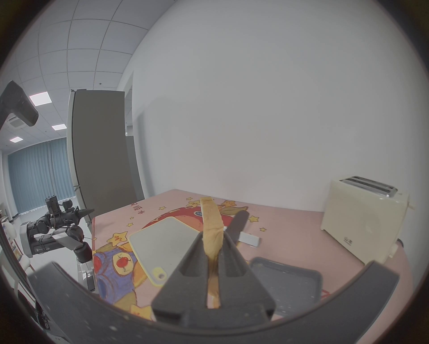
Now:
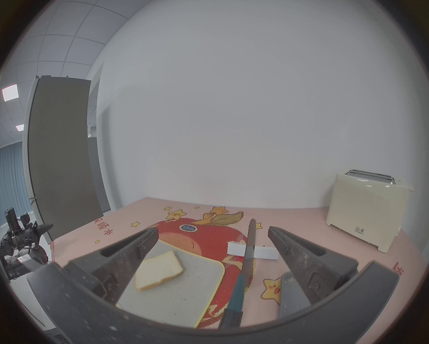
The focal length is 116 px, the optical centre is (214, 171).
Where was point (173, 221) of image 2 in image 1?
[191, 208]
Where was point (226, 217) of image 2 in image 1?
[233, 209]
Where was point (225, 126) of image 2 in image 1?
[235, 132]
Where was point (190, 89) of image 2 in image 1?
[207, 100]
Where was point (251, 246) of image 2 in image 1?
[238, 231]
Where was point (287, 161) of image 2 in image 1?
[288, 164]
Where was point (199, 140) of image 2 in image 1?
[215, 144]
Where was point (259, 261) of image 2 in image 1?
[242, 244]
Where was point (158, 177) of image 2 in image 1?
[184, 172]
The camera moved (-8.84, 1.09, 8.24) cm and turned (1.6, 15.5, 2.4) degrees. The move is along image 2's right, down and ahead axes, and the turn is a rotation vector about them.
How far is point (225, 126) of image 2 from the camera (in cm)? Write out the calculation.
Match in image 1: (235, 132)
Lens distortion: small
With the camera's turn undone = (235, 132) rotated by (-1.6, -15.5, -2.4) degrees = (202, 136)
Parallax in x = 202 - 225 = -23 px
Pixels from centre = 202 - 214 = -12 px
Depth = (focal length × move right - pixels from centre × move ahead) / parallax = (116 × (-8.84) - (-12) × 8.24) / (-23) = (-1025.44 - (-98.88)) / (-23) = -926.56 / (-23) = 40.3 cm
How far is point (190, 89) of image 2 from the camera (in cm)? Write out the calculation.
Match in image 1: (207, 100)
Lens distortion: too large to triangulate
Depth ≈ 42.9 cm
